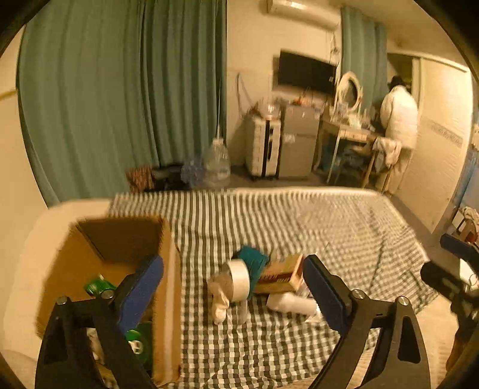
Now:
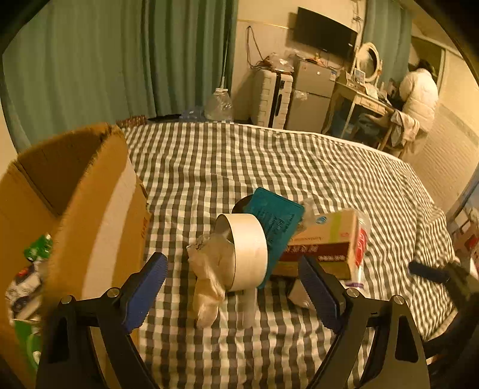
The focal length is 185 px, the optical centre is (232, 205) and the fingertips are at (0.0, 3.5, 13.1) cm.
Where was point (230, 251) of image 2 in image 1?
[230, 280]
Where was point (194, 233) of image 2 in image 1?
[209, 272]
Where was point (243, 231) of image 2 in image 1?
[236, 270]
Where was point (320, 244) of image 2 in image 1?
[278, 274]
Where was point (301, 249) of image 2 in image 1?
[268, 277]
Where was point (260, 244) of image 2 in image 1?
[245, 276]
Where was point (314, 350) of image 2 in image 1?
[287, 338]
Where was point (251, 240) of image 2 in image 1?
[240, 274]
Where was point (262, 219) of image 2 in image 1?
[247, 262]
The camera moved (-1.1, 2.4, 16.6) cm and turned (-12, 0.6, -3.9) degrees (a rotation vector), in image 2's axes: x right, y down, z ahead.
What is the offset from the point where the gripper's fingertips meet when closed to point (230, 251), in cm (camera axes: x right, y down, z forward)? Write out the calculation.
Same point in image 1: (230, 280)
Lens distortion: too large to triangulate
Depth ≈ 15.5 cm
Right of the camera = (x − centre x) × depth ÷ focal length = (230 − 232) × 15.5 ÷ 185 = -0.2 cm
Down from the camera = (y − centre y) × depth ÷ focal length = (251 − 205) × 15.5 ÷ 185 = 3.9 cm
Offset = (right, down, depth) − fingertips = (-0.2, 3.9, 15.5) − (0.0, 3.5, 13.1) = (-0.2, 0.4, 2.4) cm
Between the fingers? no
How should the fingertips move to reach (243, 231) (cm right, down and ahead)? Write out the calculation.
Same point in image 1: (236, 270)
Lens distortion: small
Corrected for the turn = (236, 270) rotated by (12, -0.6, 3.9) degrees = (231, 229)
Disparity in x = 231 − 243 = -12 px
Pixels from centre = 231 − 232 = -1 px
Depth = (focal length × move right − pixels from centre × move ahead) ÷ disparity = (185 × (-1.1) − (-1) × 16.6) ÷ (-12) = (-203.5 − (-16.6)) ÷ (-12) = -186.9 ÷ (-12) = 15.6 cm
Right of the camera = (x − centre x) × depth ÷ focal length = (243 − 232) × 15.6 ÷ 185 = 0.9 cm
Down from the camera = (y − centre y) × depth ÷ focal length = (231 − 205) × 15.6 ÷ 185 = 2.2 cm
Offset = (right, down, depth) − fingertips = (0.9, 2.2, 15.6) − (0.0, 3.5, 13.1) = (0.9, -1.3, 2.5) cm
Between the fingers? no
